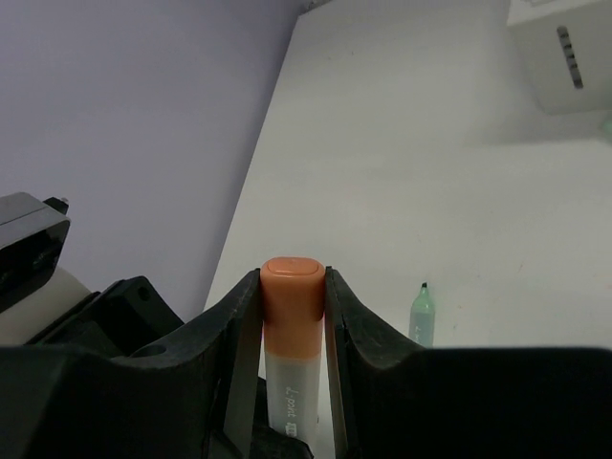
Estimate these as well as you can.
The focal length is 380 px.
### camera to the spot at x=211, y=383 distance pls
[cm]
I'd estimate 6.8 centimetres.

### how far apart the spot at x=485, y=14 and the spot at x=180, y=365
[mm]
That's roughly 515 millimetres.

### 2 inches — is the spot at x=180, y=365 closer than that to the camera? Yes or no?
No

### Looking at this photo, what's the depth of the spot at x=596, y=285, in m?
0.291 metres.

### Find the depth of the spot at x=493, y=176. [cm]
I'd say 37.2 centimetres.

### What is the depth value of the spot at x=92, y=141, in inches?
It's roughly 21.2 inches from the lens.

